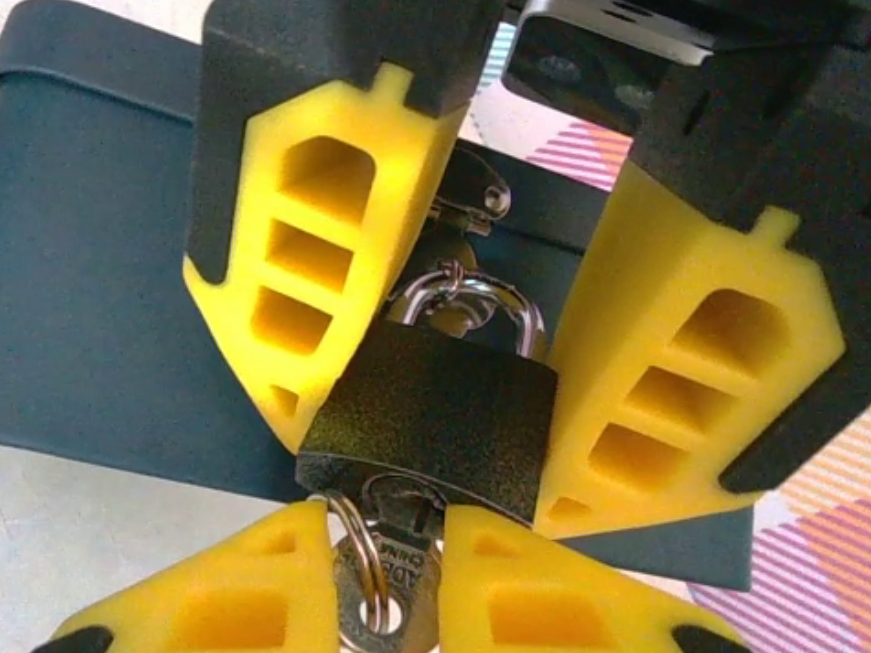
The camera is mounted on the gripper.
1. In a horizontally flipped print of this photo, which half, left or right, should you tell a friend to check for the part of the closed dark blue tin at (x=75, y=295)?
right
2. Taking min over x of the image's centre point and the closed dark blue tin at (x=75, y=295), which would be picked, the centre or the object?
the object
